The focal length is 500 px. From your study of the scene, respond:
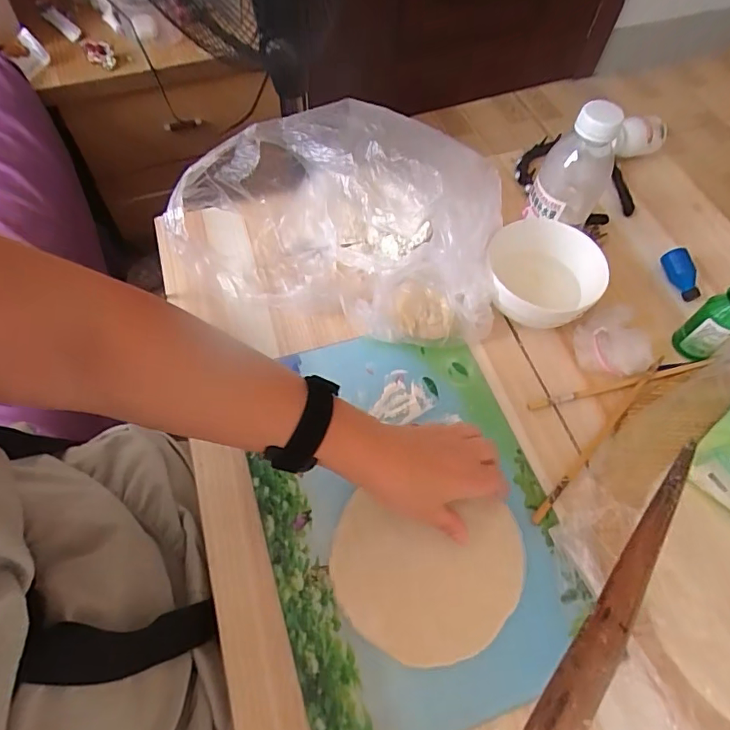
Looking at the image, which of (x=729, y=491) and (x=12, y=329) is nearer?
(x=12, y=329)

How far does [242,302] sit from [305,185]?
0.15m

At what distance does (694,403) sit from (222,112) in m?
1.00

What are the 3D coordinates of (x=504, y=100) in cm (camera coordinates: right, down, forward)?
(42.5, -80.4, 152.7)

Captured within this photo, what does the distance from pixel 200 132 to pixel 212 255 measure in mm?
708

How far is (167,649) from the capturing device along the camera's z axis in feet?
1.15

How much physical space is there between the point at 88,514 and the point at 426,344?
332 mm

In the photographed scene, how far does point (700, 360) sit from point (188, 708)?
56.6 centimetres

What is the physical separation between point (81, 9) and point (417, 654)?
146.3 cm

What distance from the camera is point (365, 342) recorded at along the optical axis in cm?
52.4

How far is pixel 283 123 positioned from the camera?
0.51 m

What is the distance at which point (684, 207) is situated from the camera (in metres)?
0.63

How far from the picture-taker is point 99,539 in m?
0.33

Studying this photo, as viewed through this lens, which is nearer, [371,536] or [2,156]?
[371,536]

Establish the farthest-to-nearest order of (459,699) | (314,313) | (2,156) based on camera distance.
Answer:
(2,156) → (314,313) → (459,699)

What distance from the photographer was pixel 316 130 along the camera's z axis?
0.50 meters

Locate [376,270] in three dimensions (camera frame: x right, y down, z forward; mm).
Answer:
(13, -107, 566)

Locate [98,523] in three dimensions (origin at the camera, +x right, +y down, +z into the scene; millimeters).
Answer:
(-180, 108, 340)

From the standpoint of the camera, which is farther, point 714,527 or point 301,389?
point 714,527

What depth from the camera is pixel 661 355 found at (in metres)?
0.52

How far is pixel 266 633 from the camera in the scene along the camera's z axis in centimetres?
39.4

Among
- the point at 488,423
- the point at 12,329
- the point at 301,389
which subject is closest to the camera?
the point at 12,329

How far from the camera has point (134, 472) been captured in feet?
1.49
